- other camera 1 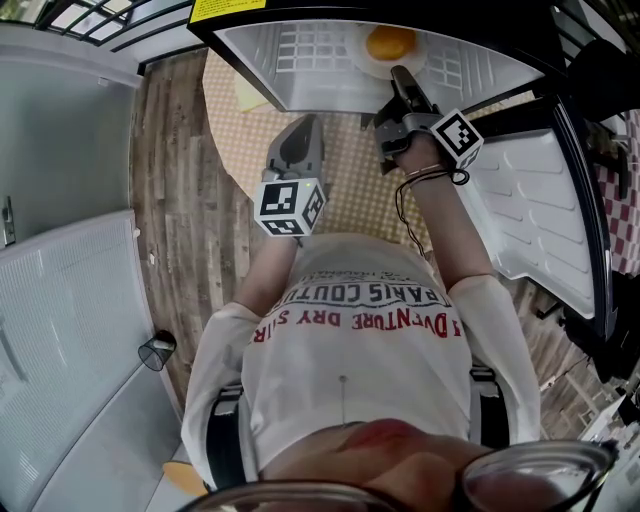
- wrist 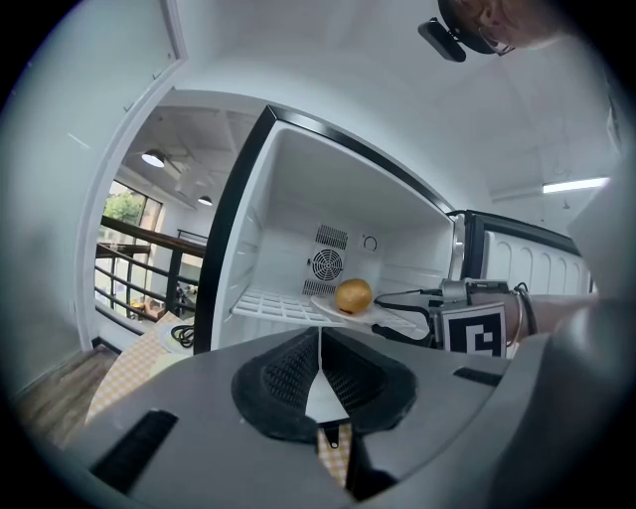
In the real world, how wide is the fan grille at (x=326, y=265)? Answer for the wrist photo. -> Best guess: 8.4 centimeters.
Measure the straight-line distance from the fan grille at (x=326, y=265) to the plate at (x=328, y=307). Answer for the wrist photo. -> Roughly 13.9 centimeters.
